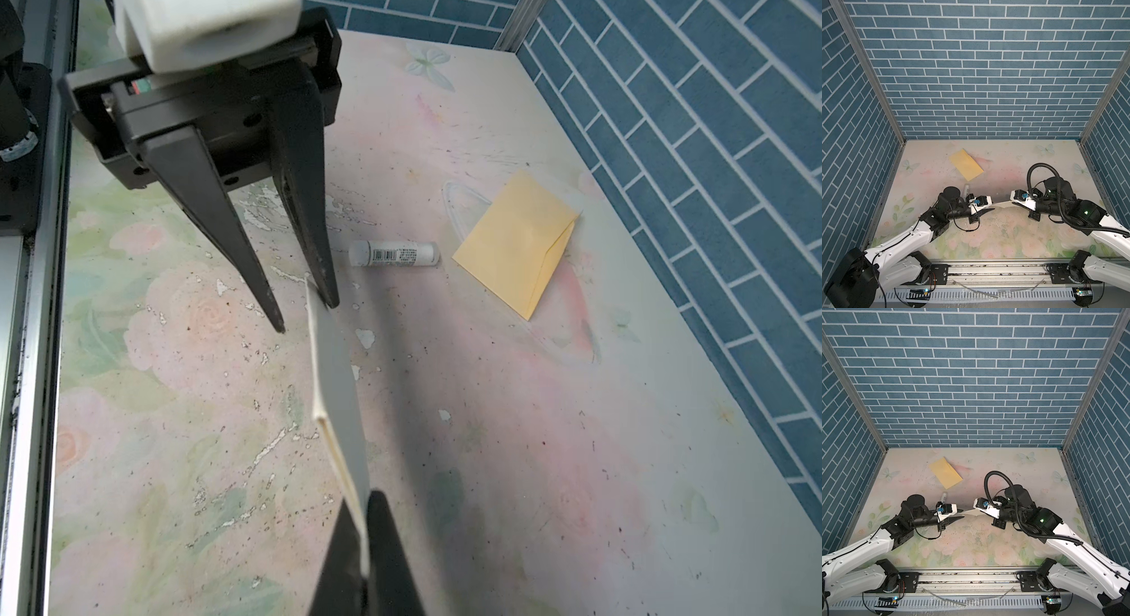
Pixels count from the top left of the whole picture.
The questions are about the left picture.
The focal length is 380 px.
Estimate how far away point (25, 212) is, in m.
0.325
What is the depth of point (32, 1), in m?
0.448
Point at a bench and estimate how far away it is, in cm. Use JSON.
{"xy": [510, 438], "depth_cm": 36.8}
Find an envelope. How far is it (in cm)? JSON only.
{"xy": [513, 243], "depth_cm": 49.1}
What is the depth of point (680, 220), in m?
0.537
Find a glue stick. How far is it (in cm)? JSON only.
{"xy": [393, 253], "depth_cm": 40.0}
